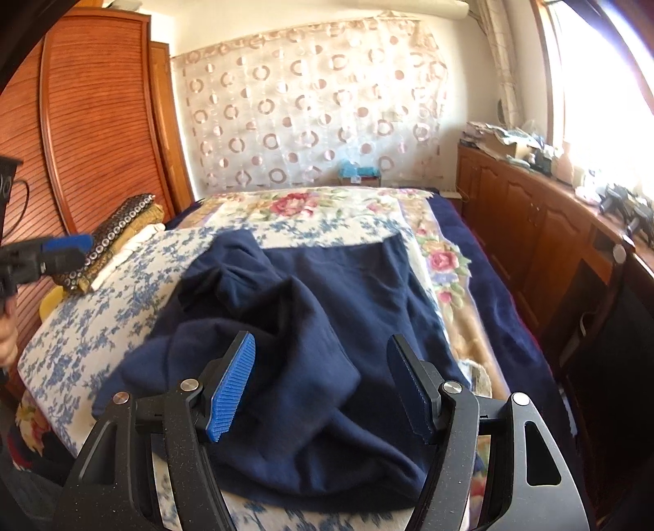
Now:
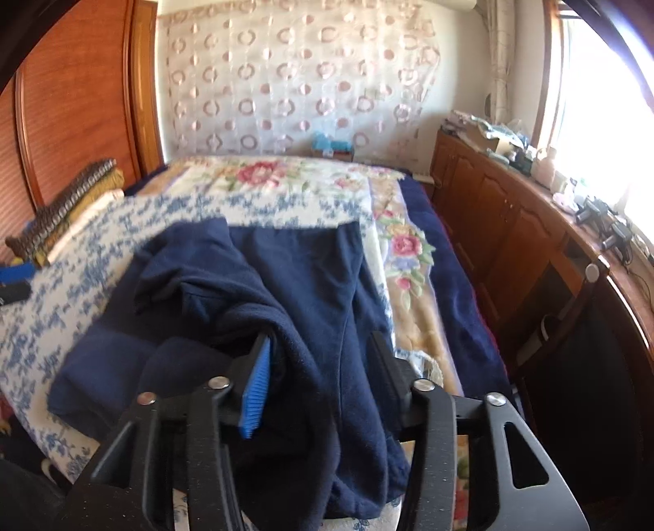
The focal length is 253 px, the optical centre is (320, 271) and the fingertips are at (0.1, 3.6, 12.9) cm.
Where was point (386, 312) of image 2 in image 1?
[436, 313]
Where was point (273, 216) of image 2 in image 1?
[318, 238]
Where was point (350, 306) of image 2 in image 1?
[405, 308]
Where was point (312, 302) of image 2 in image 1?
[369, 305]
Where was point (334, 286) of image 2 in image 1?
[387, 291]
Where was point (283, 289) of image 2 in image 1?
[341, 297]
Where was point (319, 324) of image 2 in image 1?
[378, 323]
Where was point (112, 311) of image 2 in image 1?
[164, 331]
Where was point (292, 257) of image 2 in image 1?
[343, 270]
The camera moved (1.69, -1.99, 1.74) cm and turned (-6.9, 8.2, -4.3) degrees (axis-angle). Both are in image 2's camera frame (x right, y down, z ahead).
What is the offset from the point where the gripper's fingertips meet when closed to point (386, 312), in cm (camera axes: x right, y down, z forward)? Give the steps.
Same point in image 1: (436, 313)
Lens distortion: too large to triangulate
Depth ~ 23.2 cm
Right of the camera ~ 6.3 cm
Down from the camera ~ 4.0 cm
From the fingertips = (right, down, depth) - fingertips = (6.3, 4.0, 23.2) - (0.1, 3.6, 12.9) = (6.2, 0.4, 10.3) cm
Would closing now pinch that exact spot? no
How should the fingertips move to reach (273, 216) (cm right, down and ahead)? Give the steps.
Same point in image 1: (318, 238)
Lens distortion: too large to triangulate
Depth ~ 35.9 cm
Right of the camera ~ -6.9 cm
Down from the camera ~ -8.0 cm
From the fingertips = (right, down, depth) - fingertips = (-6.9, -8.0, 35.9) - (0.1, 3.6, 12.9) = (-7.0, -11.6, 23.0) cm
Would closing now pinch that exact spot? no
